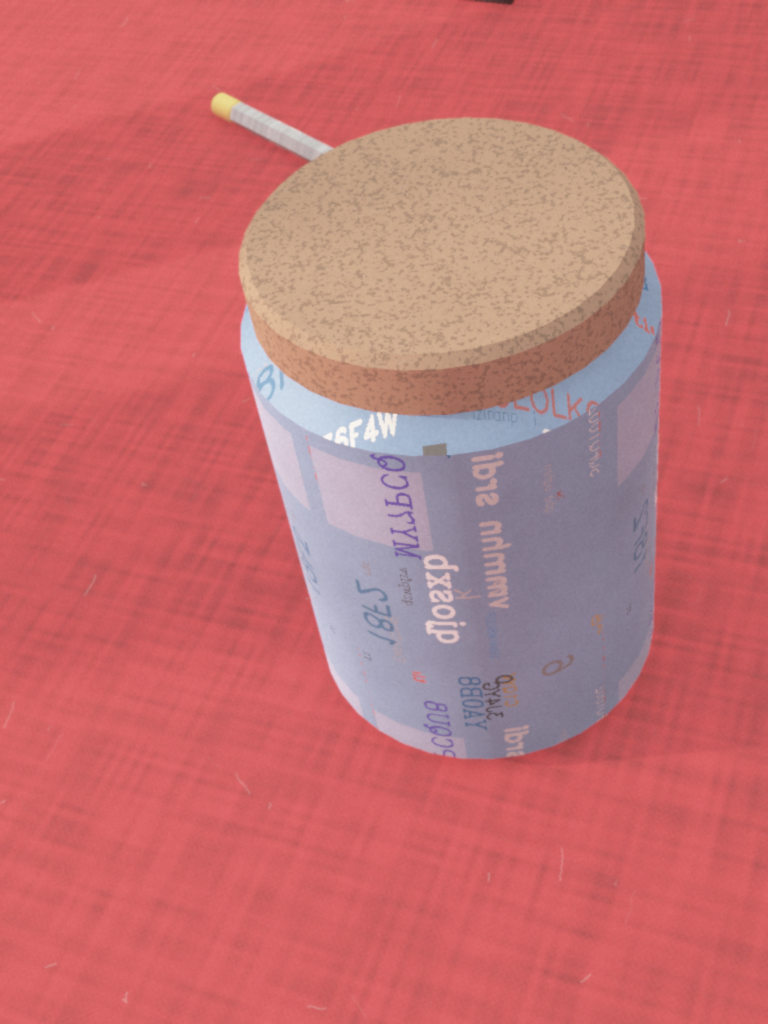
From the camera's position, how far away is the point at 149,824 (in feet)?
1.08

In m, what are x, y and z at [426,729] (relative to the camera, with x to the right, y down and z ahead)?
(0.010, 0.052, 0.317)

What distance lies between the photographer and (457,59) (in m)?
0.55

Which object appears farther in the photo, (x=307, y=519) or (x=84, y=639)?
(x=84, y=639)

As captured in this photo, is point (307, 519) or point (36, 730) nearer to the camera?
point (307, 519)

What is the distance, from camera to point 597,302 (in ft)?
0.79

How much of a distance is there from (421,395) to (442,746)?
11.3cm

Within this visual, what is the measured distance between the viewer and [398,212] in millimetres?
264

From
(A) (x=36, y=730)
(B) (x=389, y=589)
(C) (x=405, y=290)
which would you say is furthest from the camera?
(A) (x=36, y=730)

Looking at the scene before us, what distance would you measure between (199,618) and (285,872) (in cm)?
8.3

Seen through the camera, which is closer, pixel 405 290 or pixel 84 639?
pixel 405 290

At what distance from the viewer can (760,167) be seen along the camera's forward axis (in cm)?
47.7

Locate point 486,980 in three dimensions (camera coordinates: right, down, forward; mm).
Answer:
(22, 102, 291)

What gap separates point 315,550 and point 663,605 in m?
0.11

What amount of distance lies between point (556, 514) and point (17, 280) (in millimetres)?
296

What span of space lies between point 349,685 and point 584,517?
8.7 cm

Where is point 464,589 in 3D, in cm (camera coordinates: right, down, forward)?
(1.7, 1.6, 27.4)

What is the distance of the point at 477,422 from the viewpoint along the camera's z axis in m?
0.24

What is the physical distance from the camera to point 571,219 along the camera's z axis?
255mm

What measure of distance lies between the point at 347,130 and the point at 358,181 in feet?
0.89

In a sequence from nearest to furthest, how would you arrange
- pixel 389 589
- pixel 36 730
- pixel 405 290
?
pixel 405 290 → pixel 389 589 → pixel 36 730

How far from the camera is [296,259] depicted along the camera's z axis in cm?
25.8

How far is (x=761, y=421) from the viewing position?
0.39 m
